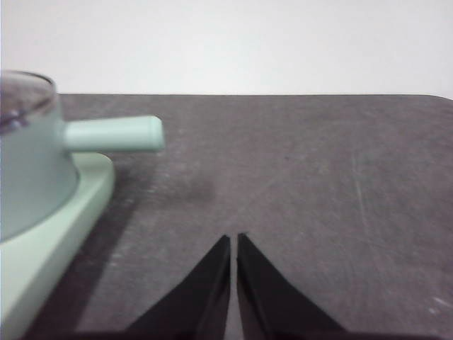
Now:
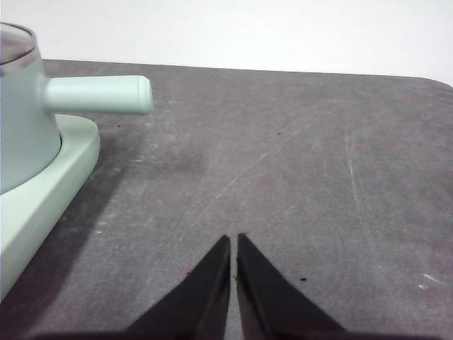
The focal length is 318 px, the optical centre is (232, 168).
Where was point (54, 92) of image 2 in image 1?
[73, 135]
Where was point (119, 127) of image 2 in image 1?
[132, 158]
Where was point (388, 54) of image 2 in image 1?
[392, 74]
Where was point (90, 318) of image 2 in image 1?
out of view
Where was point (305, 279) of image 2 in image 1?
hidden
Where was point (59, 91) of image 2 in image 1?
[77, 134]
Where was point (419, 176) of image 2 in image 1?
[428, 197]
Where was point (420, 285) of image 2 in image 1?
[431, 310]
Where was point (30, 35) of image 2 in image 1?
[50, 83]
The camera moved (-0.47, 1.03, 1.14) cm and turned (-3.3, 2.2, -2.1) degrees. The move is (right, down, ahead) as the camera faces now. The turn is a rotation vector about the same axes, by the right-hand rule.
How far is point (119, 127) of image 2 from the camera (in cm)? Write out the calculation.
In image 1: (132, 158)
Lens distortion: small
Corrected for the turn = (132, 158) rotated by (3.3, -2.2, 2.1) degrees = (119, 135)
Disparity in y = 135 − 127 = 8 px, too small to triangulate
Depth ≈ 44.4 cm
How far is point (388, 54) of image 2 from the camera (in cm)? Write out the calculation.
In image 1: (392, 74)
Lens distortion: small
Corrected for the turn = (392, 74) rotated by (3.3, -2.2, 2.1) degrees = (383, 61)
Disparity in y = 61 − 54 = 7 px, too small to triangulate
Depth ≈ 66.8 cm
